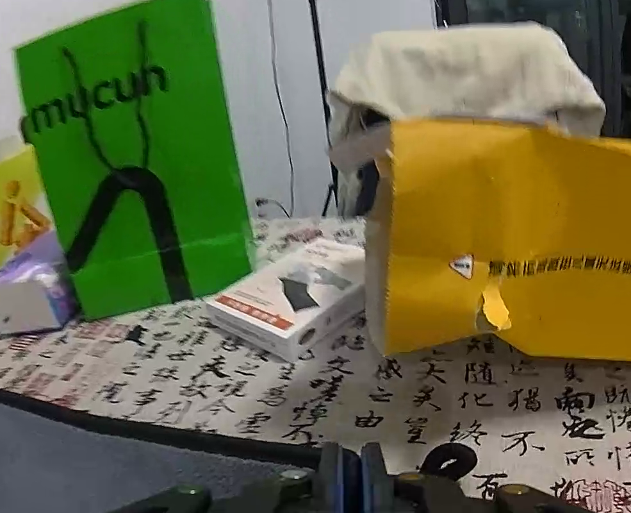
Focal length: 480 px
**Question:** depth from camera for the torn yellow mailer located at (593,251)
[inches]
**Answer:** about 7.3 inches

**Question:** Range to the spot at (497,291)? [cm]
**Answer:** about 18.4 centimetres

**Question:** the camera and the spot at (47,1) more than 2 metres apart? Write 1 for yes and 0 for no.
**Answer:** 0

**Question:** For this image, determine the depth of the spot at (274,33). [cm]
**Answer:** about 156.2 centimetres

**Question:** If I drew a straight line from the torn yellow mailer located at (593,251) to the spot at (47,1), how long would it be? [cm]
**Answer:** about 112.4 centimetres

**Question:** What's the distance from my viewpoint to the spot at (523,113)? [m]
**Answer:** about 1.052 metres

